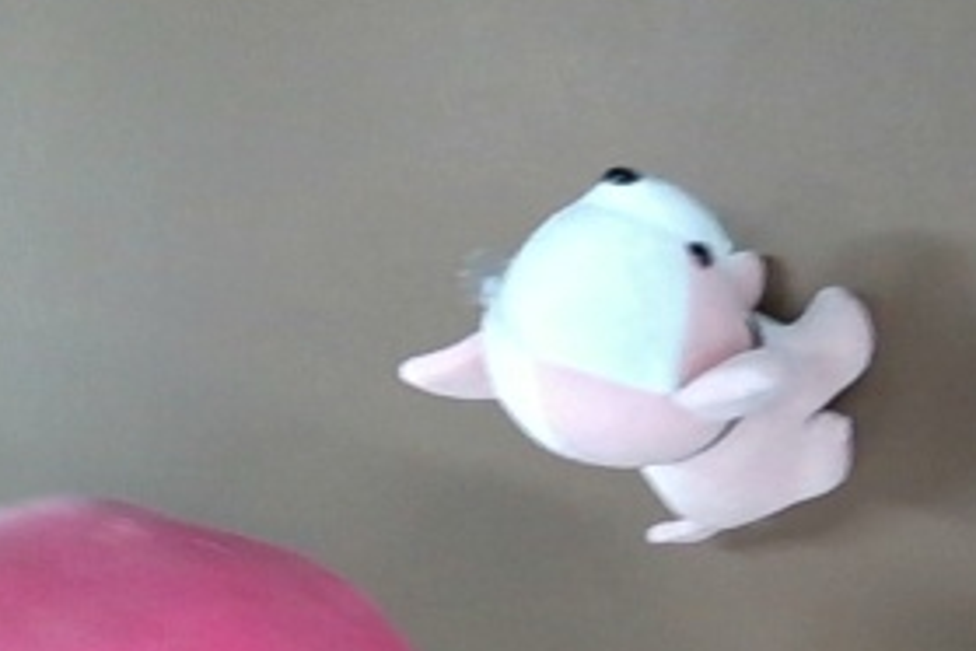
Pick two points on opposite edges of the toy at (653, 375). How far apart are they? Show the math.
Actual size ≈ 10.1 cm
Opposite edges: (597, 463), (735, 248)
Apparent size = √((735 − 597)² + (463 − 248)²) = 255 px
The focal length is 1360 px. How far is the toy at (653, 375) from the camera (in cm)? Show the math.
Depth = focal length × actual size / apparent size = 1360 × 10.1 / 255 = 53.9 cm
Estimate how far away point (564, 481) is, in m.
0.719
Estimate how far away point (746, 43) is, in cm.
62.5
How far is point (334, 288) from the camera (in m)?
0.807
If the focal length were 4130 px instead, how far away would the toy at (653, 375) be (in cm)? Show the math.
Depth = focal length × actual size / apparent size = 4130 × 10.1 / 255 = 163.6 cm
